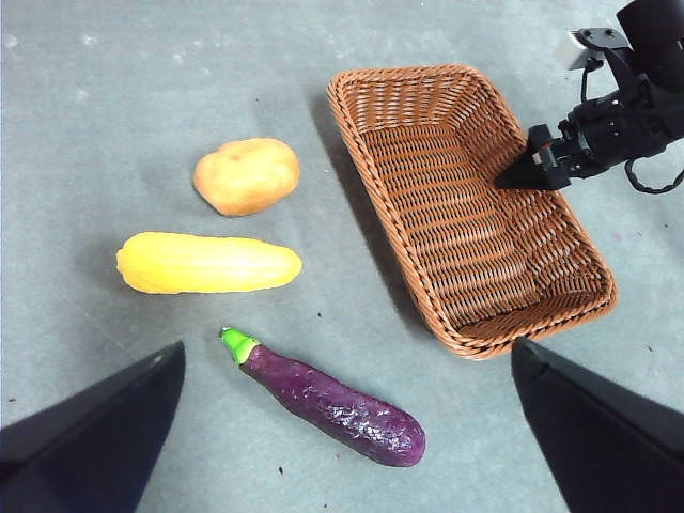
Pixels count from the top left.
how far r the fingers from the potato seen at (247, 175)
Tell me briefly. Measured at the fingertips, my distance to the potato seen at (247, 175) is 28.5 cm.
